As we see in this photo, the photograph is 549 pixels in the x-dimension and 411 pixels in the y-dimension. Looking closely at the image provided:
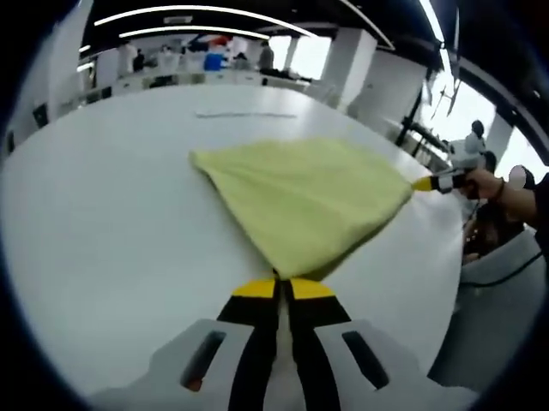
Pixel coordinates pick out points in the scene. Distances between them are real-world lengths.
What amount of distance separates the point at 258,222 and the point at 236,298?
7.9 centimetres

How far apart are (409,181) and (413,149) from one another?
5.746 feet

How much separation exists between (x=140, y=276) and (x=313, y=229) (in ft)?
0.51

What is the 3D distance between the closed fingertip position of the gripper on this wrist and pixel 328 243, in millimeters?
54

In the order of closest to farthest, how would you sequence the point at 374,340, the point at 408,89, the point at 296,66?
1. the point at 374,340
2. the point at 408,89
3. the point at 296,66

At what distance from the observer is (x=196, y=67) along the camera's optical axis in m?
1.61

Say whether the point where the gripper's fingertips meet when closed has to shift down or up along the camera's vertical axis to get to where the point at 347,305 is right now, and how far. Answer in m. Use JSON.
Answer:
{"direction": "down", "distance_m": 0.037}

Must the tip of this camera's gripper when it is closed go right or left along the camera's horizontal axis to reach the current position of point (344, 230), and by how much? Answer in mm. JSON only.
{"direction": "right", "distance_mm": 64}

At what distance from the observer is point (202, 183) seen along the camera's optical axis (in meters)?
0.20

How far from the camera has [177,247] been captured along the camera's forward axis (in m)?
0.13

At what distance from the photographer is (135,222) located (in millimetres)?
134

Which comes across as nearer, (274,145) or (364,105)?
(274,145)

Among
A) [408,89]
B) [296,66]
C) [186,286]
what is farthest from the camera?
[296,66]

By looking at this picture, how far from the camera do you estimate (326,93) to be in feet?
7.53

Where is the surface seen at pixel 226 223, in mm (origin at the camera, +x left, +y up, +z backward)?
(52, -20, -165)

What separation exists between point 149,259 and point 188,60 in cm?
243.7

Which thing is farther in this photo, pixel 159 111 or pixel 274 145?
pixel 159 111

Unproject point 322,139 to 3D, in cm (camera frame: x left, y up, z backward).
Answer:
(-9.5, 14.2, -39.1)

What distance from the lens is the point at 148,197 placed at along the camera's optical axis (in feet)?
0.53

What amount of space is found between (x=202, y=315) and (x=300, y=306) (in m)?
0.07

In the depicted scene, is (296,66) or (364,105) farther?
(296,66)

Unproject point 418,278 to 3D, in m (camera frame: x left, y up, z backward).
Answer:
(-0.166, -0.094, -0.160)

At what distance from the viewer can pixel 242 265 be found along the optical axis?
13.8cm

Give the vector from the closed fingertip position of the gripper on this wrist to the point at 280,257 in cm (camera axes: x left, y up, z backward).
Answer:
(-0.2, 0.9, -0.7)

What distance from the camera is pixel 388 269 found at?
0.539 ft

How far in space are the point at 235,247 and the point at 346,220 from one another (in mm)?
112

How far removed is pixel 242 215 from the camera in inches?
6.40
